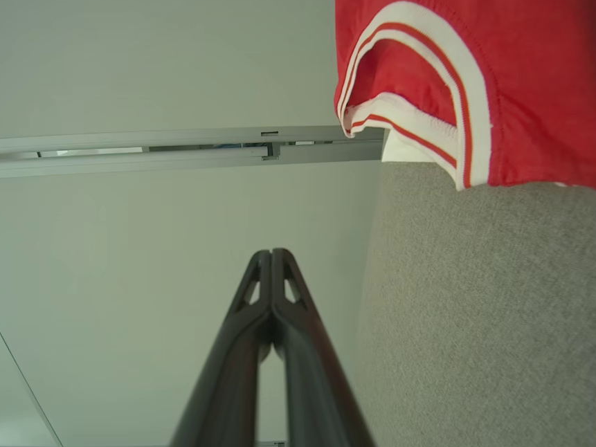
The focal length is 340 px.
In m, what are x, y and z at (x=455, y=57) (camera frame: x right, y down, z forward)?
(0.063, -0.067, 0.143)

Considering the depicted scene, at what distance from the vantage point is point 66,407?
79.8 cm

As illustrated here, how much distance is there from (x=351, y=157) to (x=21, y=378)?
930 mm

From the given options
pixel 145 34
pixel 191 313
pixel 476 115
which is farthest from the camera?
pixel 191 313

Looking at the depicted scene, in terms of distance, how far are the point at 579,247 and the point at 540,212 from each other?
0.066ft

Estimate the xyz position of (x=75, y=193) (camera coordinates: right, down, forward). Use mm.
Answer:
(-425, -58, 609)

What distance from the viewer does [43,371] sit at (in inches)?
29.35

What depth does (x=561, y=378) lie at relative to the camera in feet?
0.444

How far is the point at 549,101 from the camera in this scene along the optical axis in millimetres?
125

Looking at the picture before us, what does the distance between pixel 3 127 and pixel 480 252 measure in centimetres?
75.4

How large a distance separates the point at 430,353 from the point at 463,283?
2.38 inches

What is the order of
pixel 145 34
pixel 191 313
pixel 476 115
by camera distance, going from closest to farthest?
pixel 476 115 → pixel 145 34 → pixel 191 313

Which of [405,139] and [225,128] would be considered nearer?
[405,139]

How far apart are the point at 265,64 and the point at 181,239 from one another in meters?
0.368

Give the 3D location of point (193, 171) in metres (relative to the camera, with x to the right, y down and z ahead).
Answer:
(-0.195, -0.097, 0.625)

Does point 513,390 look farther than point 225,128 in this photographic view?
No

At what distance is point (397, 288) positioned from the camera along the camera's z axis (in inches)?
10.56

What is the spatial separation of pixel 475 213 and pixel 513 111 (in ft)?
0.198

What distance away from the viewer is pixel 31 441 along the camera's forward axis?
2.710 ft

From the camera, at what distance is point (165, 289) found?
71.4cm

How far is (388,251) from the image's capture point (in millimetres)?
283

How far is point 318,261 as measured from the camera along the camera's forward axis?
0.731 meters
